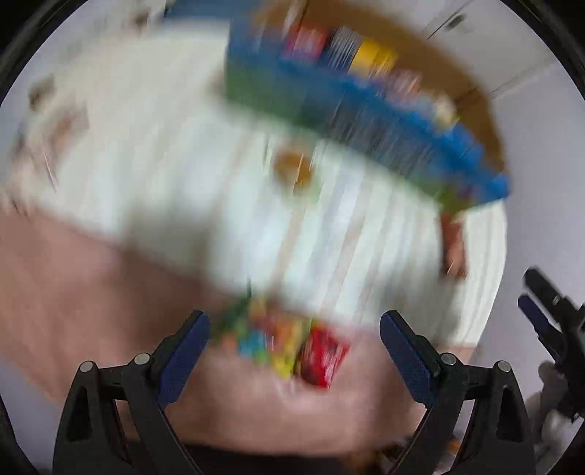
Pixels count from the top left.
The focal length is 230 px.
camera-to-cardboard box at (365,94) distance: 5.3 in
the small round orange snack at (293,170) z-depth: 8.1 in
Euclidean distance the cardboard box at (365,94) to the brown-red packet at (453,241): 8.8 in
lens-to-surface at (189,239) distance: 7.2 in
